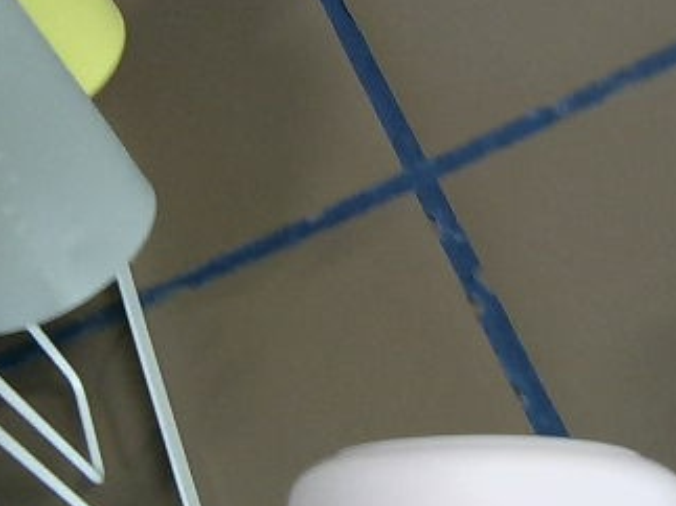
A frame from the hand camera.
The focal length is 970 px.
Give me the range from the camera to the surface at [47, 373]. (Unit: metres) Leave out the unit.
0.375

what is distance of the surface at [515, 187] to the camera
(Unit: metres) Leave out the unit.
0.365

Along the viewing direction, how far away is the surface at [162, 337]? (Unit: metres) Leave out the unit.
0.370

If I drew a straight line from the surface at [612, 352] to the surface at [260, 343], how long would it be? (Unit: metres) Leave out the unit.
0.127

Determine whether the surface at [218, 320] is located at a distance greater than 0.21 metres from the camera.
Yes.

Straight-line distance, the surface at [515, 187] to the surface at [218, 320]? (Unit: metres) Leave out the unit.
0.124

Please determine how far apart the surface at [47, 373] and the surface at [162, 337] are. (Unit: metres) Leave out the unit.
0.047

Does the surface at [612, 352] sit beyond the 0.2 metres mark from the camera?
Yes.

